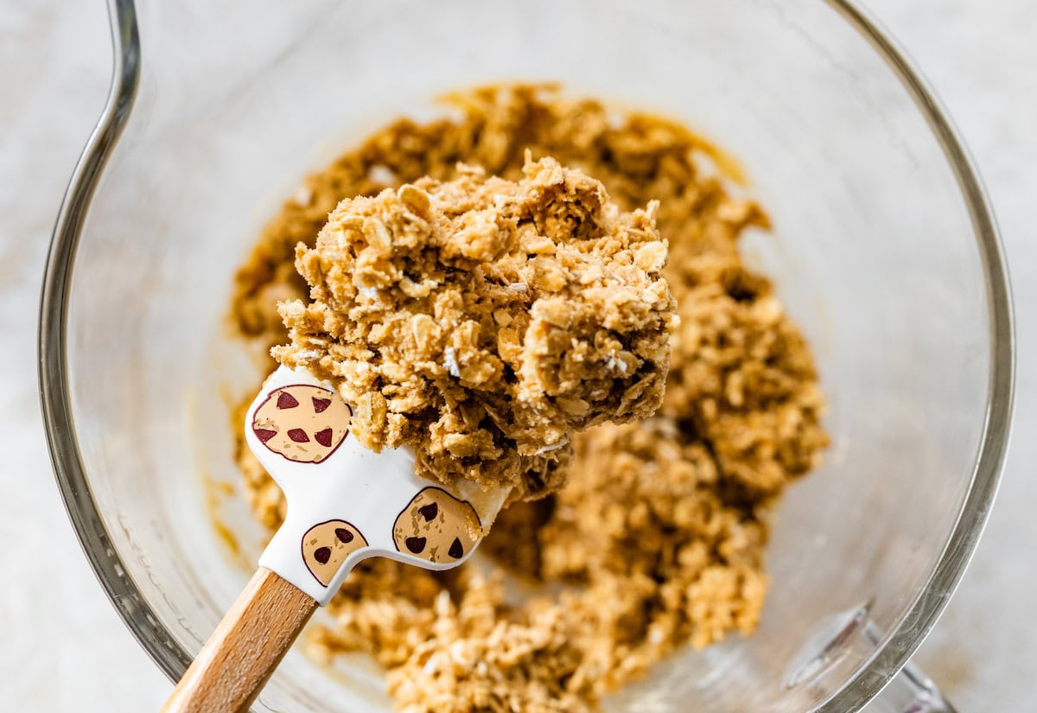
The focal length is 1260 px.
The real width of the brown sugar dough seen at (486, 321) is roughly 8.5cm.
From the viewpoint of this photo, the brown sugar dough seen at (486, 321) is 27.6cm away.
